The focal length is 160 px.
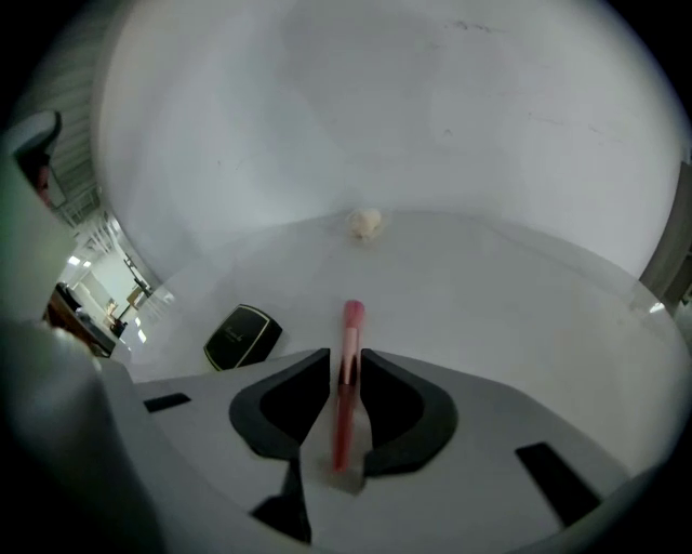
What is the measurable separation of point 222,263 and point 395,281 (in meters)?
0.41

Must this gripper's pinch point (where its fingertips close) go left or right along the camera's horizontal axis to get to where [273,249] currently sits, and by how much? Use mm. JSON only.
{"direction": "left", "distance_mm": 141}

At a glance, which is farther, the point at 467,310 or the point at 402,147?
the point at 402,147

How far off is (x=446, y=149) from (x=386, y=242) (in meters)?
0.19

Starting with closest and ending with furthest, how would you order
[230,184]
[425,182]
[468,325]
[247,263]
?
[468,325] → [425,182] → [247,263] → [230,184]

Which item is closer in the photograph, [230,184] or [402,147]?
[402,147]

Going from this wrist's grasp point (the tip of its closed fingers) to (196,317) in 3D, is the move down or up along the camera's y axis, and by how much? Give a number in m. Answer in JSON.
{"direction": "down", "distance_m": 0.027}

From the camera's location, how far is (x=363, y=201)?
0.31 meters

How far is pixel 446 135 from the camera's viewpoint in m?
0.19

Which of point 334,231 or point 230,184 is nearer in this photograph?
point 334,231

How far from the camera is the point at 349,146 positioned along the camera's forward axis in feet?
0.80

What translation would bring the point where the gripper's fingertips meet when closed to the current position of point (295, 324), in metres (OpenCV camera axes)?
(-0.047, 0.004, 0.062)

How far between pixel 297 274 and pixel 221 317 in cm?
13.5

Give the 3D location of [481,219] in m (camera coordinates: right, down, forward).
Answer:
(0.264, -0.101, 0.257)

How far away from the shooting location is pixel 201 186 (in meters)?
0.38

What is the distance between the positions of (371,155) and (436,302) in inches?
10.02

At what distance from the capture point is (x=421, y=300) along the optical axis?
0.16 m

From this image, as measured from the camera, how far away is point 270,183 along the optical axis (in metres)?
0.33

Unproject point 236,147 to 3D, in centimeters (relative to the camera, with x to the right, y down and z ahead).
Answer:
(-24.8, -28.1, 28.0)

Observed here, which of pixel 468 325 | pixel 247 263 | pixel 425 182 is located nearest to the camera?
pixel 468 325

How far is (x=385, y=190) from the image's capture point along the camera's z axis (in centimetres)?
28.4

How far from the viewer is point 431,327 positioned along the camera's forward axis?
134 mm

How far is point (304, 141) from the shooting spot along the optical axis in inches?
9.97

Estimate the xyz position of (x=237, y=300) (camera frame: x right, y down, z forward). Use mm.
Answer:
(-166, 45, 225)

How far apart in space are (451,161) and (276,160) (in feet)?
1.09

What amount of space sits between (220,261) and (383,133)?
0.47 meters

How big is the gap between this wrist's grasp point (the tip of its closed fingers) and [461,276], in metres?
0.16
